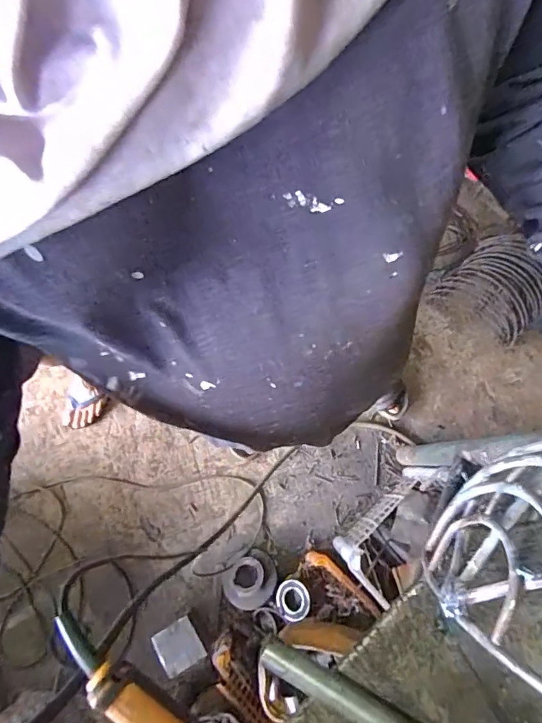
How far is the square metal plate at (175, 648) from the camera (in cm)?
110.2
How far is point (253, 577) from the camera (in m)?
1.167
